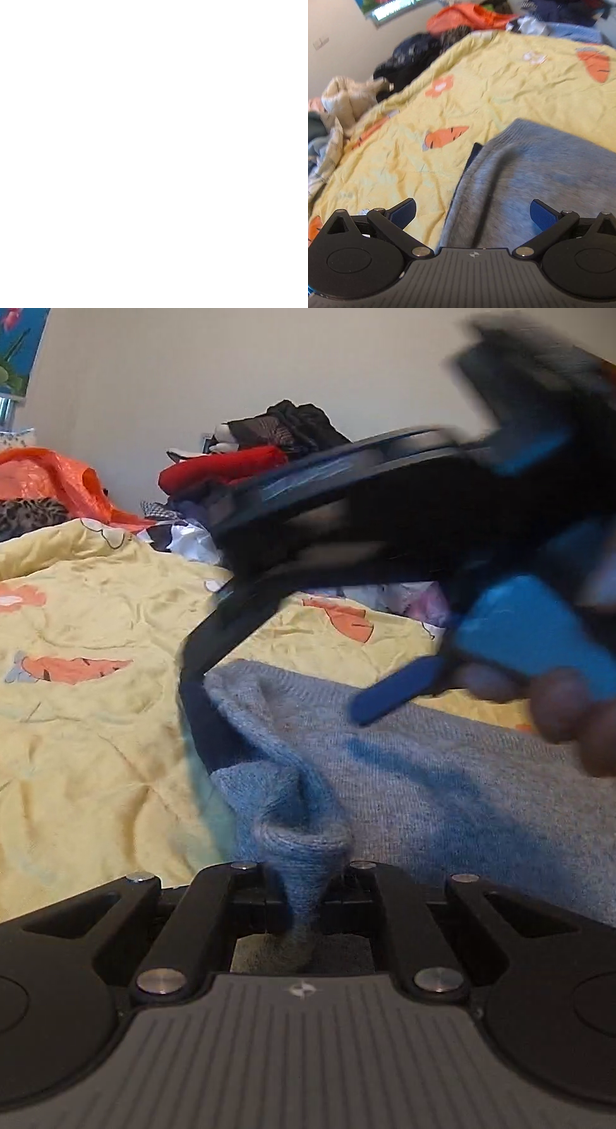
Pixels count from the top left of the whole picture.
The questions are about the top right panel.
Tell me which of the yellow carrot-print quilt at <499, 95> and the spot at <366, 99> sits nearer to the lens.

The yellow carrot-print quilt at <499, 95>

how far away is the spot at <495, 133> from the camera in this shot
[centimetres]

Roughly 28.6 centimetres

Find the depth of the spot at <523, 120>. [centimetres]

Roughly 26.8 centimetres

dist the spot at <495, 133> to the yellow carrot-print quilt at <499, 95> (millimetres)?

Roughly 102 millimetres

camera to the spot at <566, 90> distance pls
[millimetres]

Roughly 284 millimetres

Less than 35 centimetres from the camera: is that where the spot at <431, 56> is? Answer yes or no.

No

